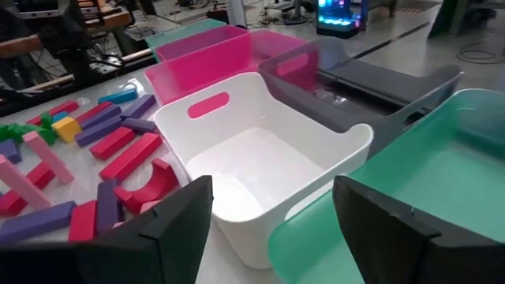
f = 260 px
Of the two sideways gaps around the pink block near <35, 142>, is the gap to the left border the larger one?

no

Which side of the purple block near <41, 222> is its near side to the gripper, right or left, as the camera sees it?

right

Measuring how far the pink block near <35, 142> is from the red block near <121, 166>, with the tape's end hooked on the pink block near <35, 142>, which way does the tape run across the photo: right or left?

right

If this photo were flipped vertically, which side of the red block near <121, 166> would the purple block near <41, 222> appear on, right or left?

left

